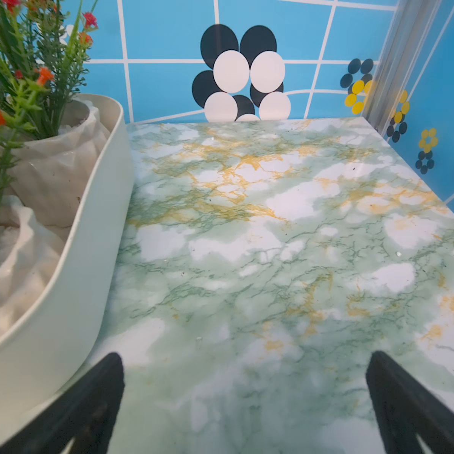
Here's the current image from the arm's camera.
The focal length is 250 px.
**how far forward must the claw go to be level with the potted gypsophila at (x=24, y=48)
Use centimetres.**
Around 14.5 cm forward.

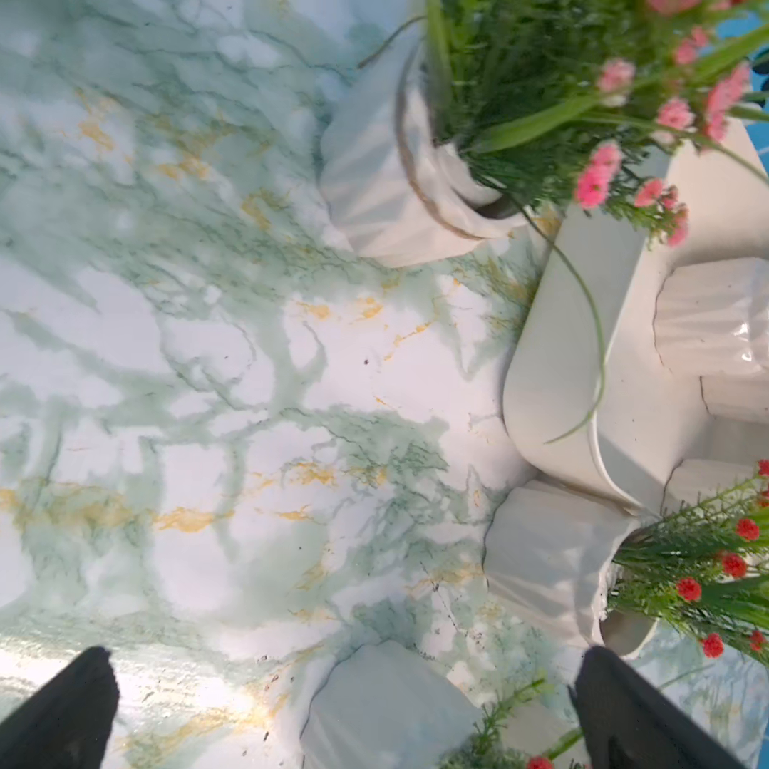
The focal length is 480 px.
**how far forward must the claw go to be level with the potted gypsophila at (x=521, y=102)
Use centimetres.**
Around 11.6 cm forward.

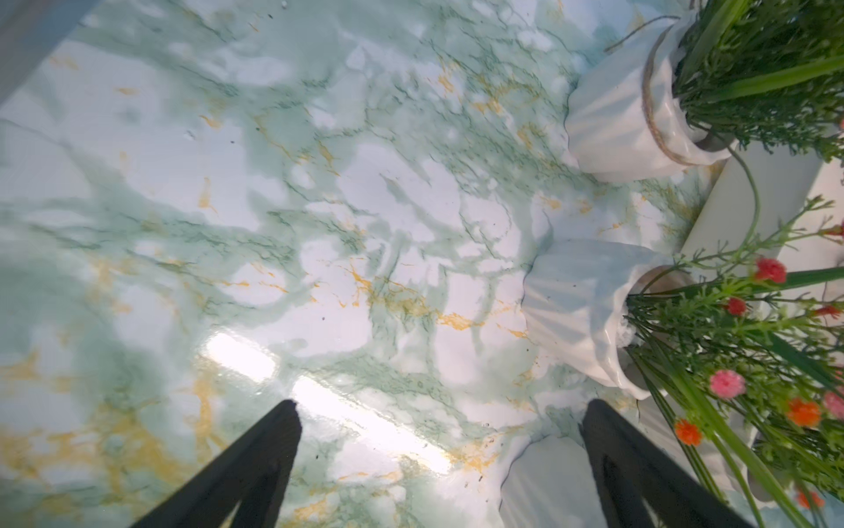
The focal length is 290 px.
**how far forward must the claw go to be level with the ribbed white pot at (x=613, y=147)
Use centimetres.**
Around 15.4 cm forward.

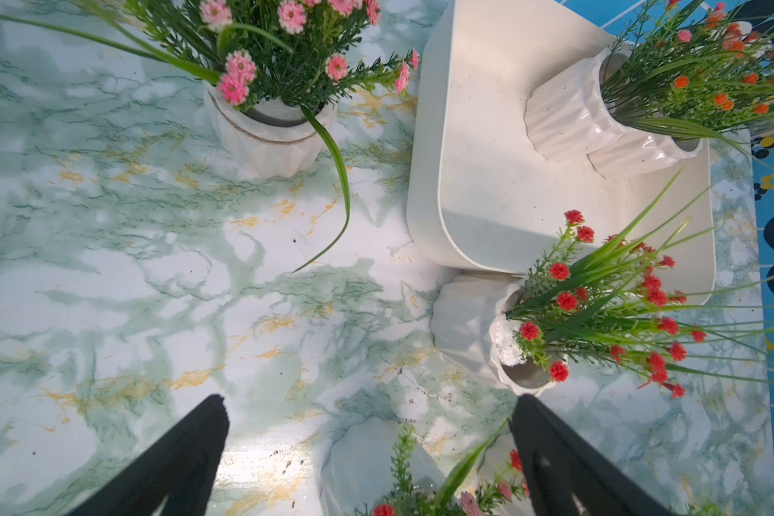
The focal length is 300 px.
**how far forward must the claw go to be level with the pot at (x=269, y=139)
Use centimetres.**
Around 13.3 cm forward.

